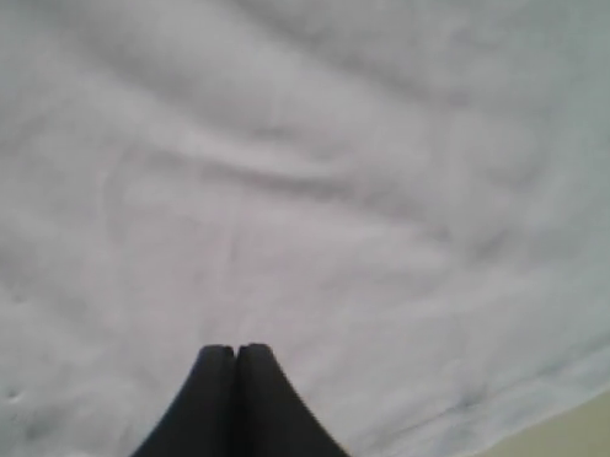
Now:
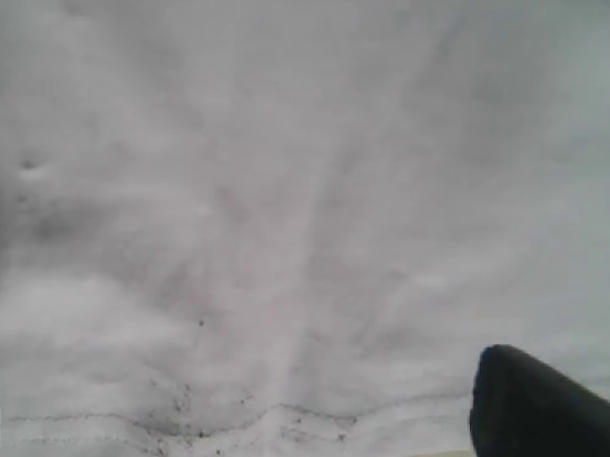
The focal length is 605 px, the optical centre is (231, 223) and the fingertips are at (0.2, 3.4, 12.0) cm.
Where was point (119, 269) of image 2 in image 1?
[88, 442]
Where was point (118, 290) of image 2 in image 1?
out of view
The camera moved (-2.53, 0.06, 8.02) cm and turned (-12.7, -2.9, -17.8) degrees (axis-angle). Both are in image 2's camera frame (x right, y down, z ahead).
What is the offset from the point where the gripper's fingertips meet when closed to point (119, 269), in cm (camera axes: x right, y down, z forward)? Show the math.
Same point in image 1: (88, 442)
Lens distortion: small, but the shift is too small to rely on once the turn is undone
Depth by eye ≈ 13.7 cm
Right of the camera = (x − centre x) × depth ÷ focal length = (119 − 231) × 13.7 ÷ 605 = -2.5 cm
Down from the camera = (y − centre y) × depth ÷ focal length = (269 − 223) × 13.7 ÷ 605 = 1.0 cm
Offset = (right, down, depth) − fingertips = (-2.5, 1.0, 13.7) − (0.2, 3.4, 12.0) = (-2.7, -2.4, 1.7) cm
If I closed now, would that point be between the fingertips? no
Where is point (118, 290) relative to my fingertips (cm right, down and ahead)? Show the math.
Same point in image 1: out of view, so can't triangulate
Depth by eye ≈ 14.0 cm
Right of the camera = (x − centre x) × depth ÷ focal length = (118 − 231) × 14.0 ÷ 605 = -2.6 cm
Down from the camera = (y − centre y) × depth ÷ focal length = (290 − 223) × 14.0 ÷ 605 = 1.6 cm
Offset = (right, down, depth) − fingertips = (-2.6, 1.6, 14.0) − (0.2, 3.4, 12.0) = (-2.8, -1.8, 2.0) cm
If I closed now, would that point be between the fingertips? no
